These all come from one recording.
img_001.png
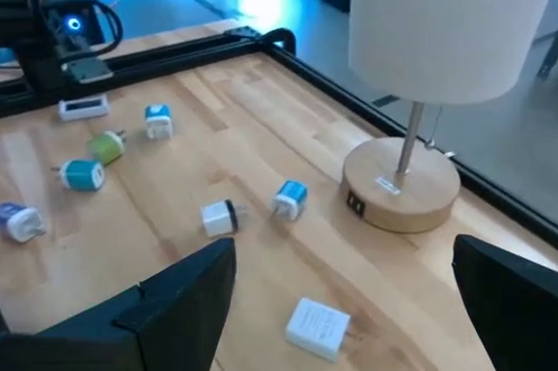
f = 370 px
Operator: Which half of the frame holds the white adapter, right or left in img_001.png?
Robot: left
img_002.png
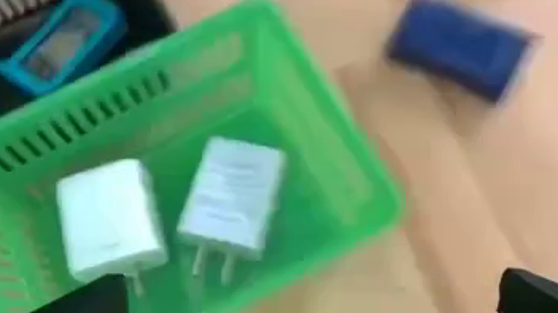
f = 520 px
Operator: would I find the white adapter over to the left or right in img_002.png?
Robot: left
